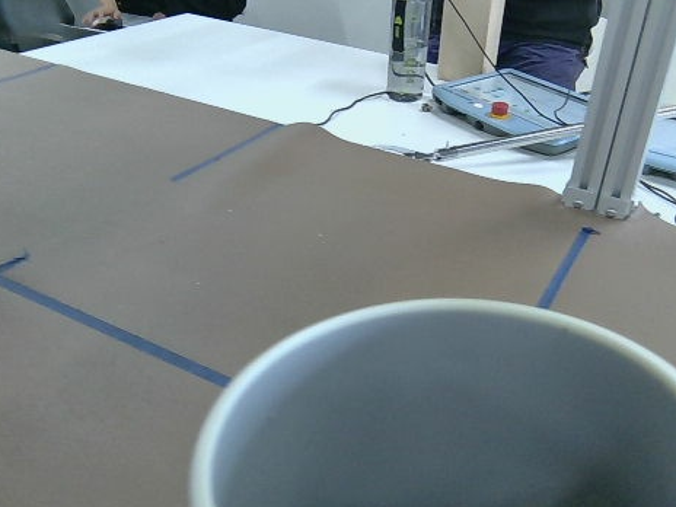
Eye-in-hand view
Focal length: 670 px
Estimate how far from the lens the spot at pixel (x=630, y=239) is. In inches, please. Somewhere near 24.7 inches.
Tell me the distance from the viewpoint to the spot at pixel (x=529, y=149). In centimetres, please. Looks like 104.6 centimetres.
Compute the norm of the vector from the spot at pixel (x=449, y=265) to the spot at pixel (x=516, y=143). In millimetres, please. Around 492 millimetres, point to point.
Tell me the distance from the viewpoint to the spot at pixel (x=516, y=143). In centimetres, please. Maybe 100.7 centimetres.
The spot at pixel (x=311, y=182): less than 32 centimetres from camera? No.
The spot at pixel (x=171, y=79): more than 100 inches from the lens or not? No.
